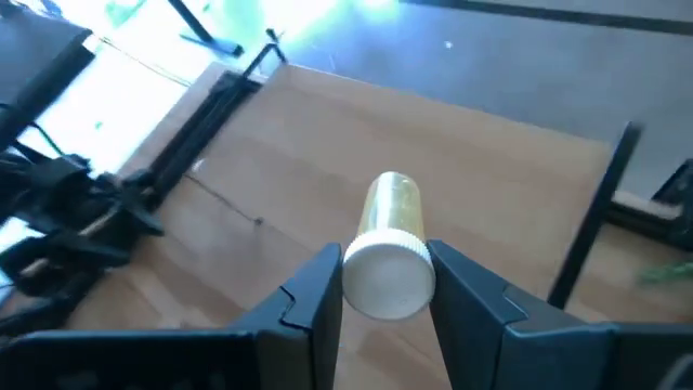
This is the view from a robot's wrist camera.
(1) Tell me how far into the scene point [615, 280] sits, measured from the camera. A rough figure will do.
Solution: ~37 cm
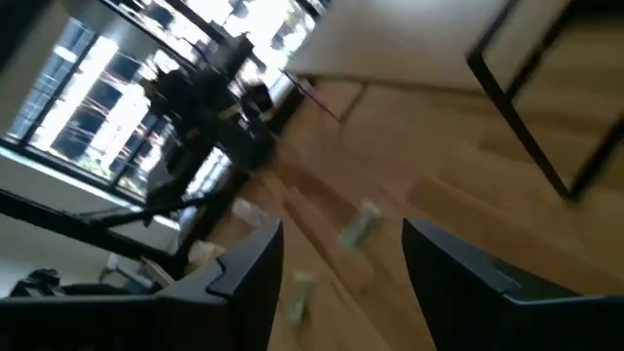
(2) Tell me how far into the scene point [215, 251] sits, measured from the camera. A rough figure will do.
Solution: ~59 cm
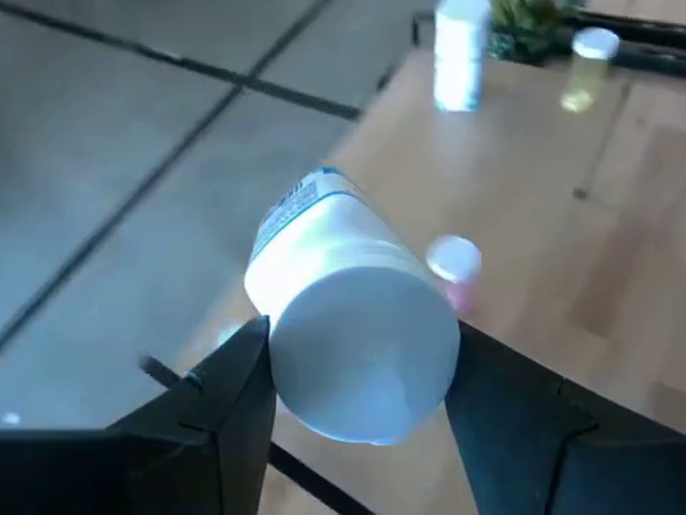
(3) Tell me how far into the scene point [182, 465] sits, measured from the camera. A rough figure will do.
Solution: ~5 cm
